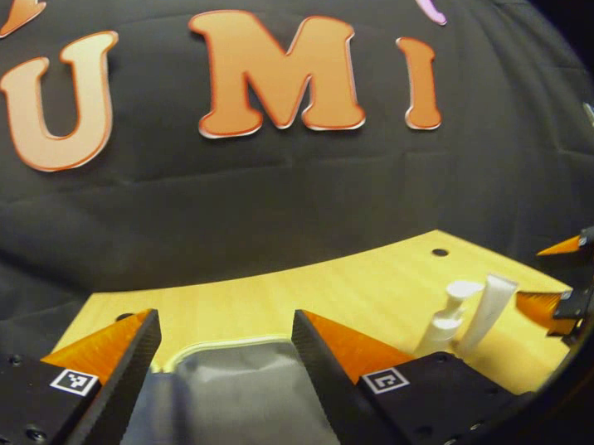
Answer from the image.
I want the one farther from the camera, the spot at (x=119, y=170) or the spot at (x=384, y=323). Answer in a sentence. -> The spot at (x=384, y=323) is more distant.
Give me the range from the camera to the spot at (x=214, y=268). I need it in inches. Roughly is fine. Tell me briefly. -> Around 25 inches.
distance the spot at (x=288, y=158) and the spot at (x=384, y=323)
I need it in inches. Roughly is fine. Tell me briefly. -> Estimated: 18 inches.
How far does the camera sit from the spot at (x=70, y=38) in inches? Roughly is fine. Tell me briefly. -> Roughly 10 inches.
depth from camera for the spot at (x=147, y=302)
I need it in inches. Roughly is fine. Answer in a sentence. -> I'd estimate 21 inches.
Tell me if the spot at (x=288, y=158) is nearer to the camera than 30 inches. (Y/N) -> Y
